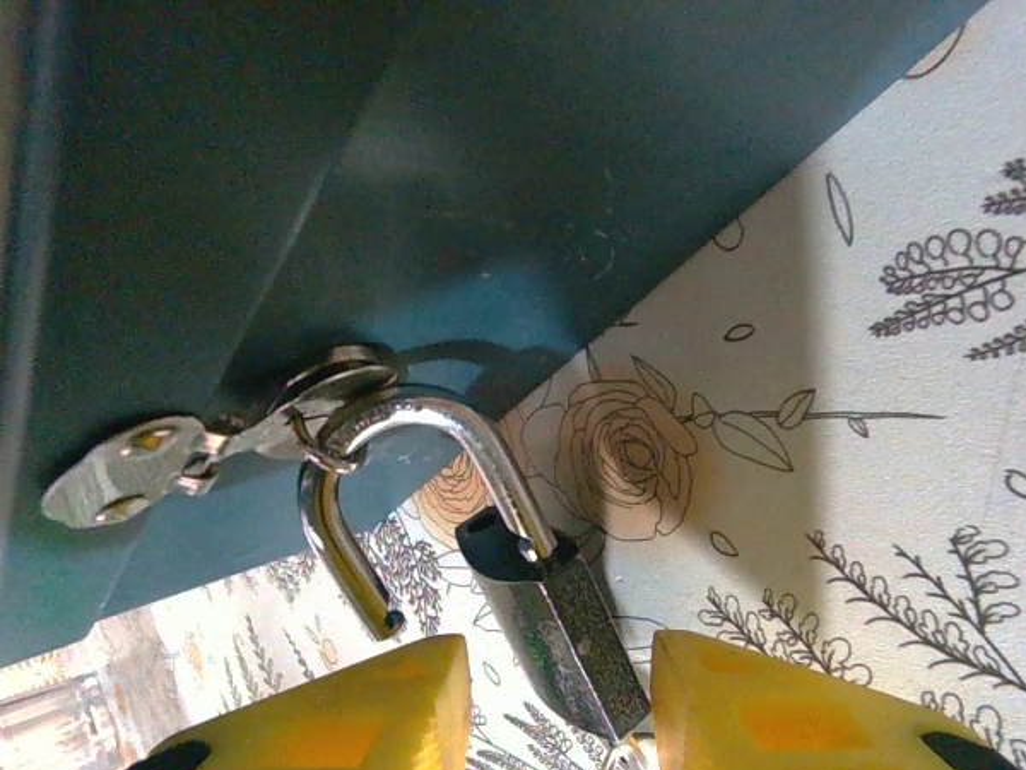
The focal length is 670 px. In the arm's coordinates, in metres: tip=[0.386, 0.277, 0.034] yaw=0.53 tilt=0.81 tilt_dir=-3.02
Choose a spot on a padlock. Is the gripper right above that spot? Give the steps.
Padlock: pixel (573, 633)
Where the gripper would land: (590, 647)
Gap right in the image ≈ -0.003 m
Gap up in the image ≈ 0.002 m
Image right, in the arm's axes = (cos(yaw), sin(yaw)) = (cos(0.53), sin(0.53)) = (0.863, 0.506)
Image up, in the arm's axes = (-sin(yaw), cos(yaw)) = (-0.506, 0.863)
Move = gap right × image right + gap up × image up = -0.003 × (0.863, 0.506) + 0.002 × (-0.506, 0.863) = (-0.004, 0.000) m
Target = tip + move = (0.386, 0.277) + (-0.004, 0.000) = (0.382, 0.277) m
Distance to move = √((-0.004)² + 0.000²) = 0.004 m
Lined up (within 0.02 m)? 0.004 < 0.02, so yes
